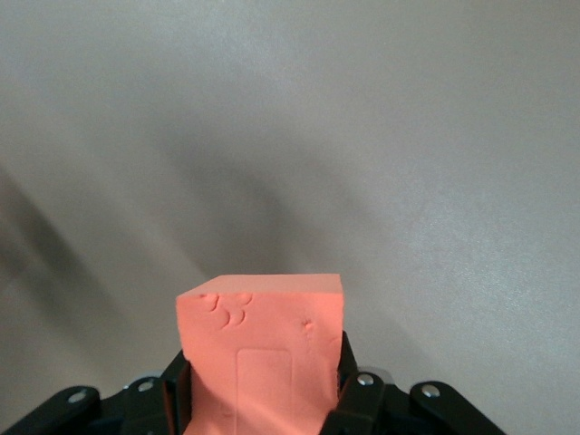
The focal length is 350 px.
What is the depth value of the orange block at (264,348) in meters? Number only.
0.126

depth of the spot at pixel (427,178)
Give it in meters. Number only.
0.256

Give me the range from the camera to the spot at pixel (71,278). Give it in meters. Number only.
0.320

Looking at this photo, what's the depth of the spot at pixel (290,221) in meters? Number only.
0.277

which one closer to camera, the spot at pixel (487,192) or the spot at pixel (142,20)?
spot at pixel (487,192)

